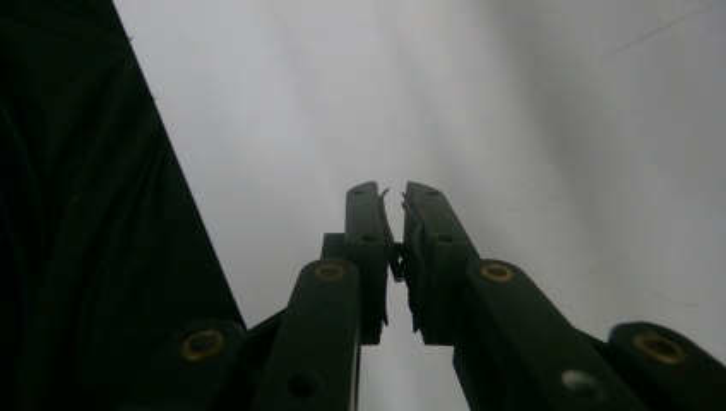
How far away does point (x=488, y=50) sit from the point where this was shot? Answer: It's roughly 18.0 centimetres from the lens.
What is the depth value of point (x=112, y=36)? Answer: It's roughly 26.9 centimetres from the lens.
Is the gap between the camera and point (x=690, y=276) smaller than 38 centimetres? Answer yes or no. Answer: Yes
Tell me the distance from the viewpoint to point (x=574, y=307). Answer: 17.2 centimetres, roughly.
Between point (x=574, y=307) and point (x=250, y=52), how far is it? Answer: Around 20.4 centimetres.
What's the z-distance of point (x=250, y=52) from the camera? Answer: It's 19.5 centimetres away.
